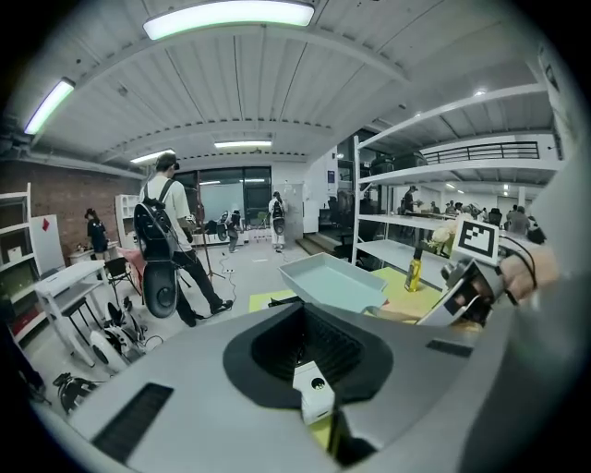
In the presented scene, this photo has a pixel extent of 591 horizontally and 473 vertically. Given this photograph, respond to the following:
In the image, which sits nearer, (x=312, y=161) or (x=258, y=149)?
(x=258, y=149)

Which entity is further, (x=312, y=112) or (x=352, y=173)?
(x=352, y=173)

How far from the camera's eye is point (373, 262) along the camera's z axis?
2.351 meters

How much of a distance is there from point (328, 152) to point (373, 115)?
308.2cm

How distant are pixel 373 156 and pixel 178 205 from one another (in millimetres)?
6928

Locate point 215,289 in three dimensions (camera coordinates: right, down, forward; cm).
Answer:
(-126.3, 81.7, 185.6)

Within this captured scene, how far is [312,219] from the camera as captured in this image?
15.134 ft

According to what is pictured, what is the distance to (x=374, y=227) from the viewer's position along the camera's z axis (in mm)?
2412

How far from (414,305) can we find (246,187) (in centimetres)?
499.2

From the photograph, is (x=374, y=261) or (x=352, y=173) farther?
(x=352, y=173)

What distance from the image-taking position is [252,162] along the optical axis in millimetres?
4159

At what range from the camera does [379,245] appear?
1.701 m

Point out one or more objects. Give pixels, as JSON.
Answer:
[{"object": "pan", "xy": [332, 283]}]

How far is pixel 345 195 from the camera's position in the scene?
548.4cm

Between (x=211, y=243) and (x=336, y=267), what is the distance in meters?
4.929

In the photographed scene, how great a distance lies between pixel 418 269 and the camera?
49.3 centimetres

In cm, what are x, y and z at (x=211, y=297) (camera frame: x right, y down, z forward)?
(-99.0, 69.0, 134.5)

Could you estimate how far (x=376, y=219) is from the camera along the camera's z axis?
1.389 meters
